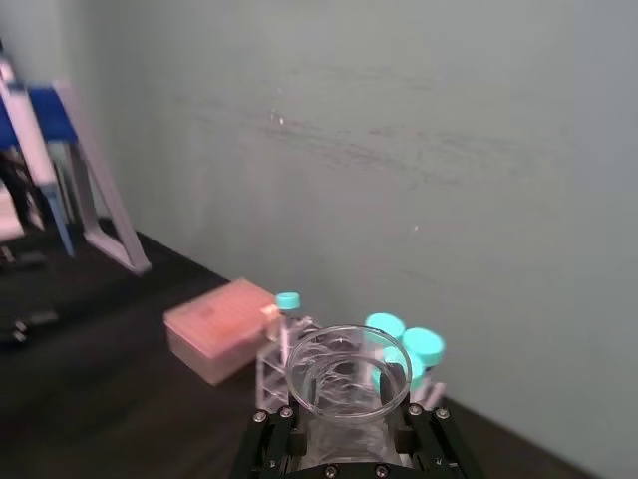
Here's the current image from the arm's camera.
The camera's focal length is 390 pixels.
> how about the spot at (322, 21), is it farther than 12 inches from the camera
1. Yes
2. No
1
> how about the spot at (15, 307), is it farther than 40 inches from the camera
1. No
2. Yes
1
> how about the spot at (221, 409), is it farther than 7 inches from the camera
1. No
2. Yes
2
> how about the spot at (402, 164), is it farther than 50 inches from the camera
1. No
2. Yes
1
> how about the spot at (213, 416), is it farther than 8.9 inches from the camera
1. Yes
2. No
1
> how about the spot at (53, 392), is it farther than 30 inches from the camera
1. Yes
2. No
2
